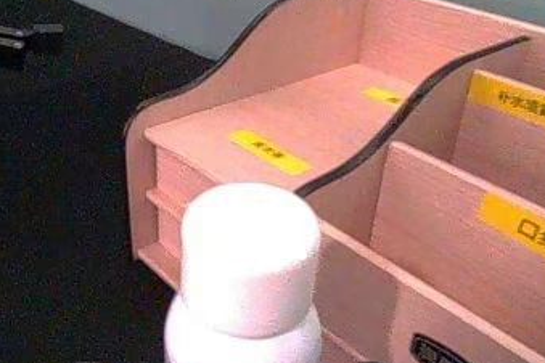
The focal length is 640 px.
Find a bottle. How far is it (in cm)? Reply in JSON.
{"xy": [238, 358], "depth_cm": 15.5}
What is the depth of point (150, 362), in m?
0.307
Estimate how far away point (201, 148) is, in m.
0.317
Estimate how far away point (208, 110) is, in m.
0.355
